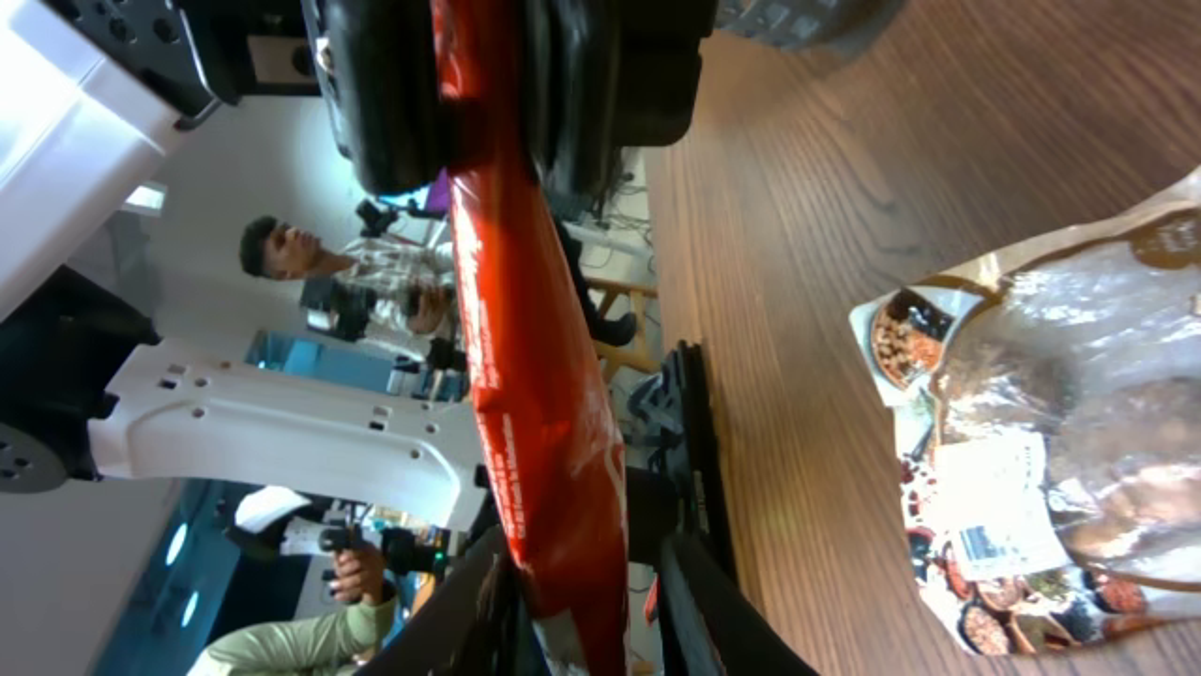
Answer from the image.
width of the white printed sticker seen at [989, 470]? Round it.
4 cm
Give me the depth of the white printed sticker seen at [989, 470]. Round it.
22 cm
